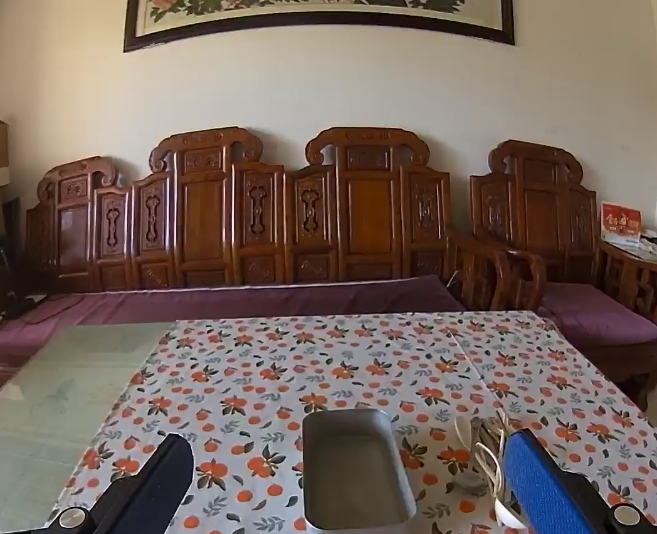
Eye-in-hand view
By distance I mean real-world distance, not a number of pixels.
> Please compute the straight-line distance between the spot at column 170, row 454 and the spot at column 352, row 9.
about 182.5 centimetres
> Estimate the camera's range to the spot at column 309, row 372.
about 71.9 centimetres
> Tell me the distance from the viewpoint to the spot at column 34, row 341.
about 107.3 centimetres
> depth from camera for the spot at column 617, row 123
about 154.6 centimetres
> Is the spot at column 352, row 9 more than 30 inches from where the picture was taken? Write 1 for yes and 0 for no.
1
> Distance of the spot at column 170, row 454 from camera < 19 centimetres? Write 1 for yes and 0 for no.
1
